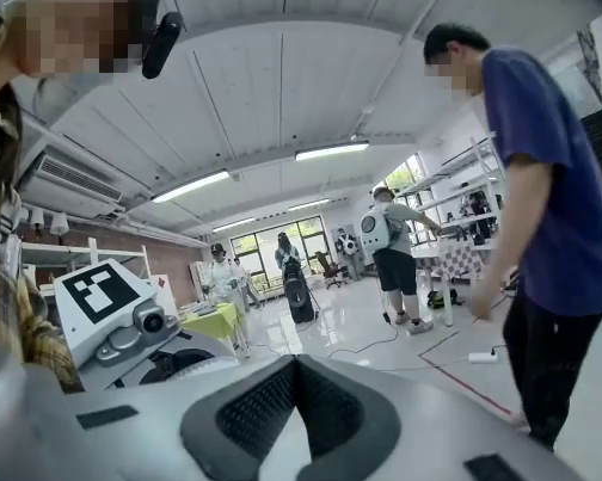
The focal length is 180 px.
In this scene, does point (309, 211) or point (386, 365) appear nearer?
point (386, 365)

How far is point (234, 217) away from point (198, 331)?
355.3 cm

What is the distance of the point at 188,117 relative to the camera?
1615 millimetres

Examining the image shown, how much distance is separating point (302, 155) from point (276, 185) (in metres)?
1.64

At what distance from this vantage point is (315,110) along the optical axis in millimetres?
2139

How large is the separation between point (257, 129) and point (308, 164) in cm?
146.0

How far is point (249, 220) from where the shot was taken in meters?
4.75

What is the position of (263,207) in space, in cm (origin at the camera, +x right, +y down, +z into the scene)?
(-93.6, -84.5, 448.7)

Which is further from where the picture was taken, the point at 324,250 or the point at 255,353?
the point at 324,250

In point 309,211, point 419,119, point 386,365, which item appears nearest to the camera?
point 386,365

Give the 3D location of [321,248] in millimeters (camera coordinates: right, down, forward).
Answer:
(577, 228, 4967)

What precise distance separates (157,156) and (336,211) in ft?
14.01

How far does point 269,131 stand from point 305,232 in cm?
301.0

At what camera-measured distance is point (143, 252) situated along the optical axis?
2287mm

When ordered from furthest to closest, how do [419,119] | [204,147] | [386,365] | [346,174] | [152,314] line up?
[346,174] → [419,119] → [204,147] → [386,365] → [152,314]

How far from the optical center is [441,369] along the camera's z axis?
93.5 centimetres

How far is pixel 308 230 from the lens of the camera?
16.447 feet

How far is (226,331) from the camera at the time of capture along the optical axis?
1.60 metres

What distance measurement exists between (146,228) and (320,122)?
136.43 inches

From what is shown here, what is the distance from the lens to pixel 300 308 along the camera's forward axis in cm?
296.4

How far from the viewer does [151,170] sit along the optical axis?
2067mm

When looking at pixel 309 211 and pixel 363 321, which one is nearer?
pixel 363 321

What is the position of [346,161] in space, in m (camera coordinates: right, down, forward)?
(0.972, -1.697, 3.728)
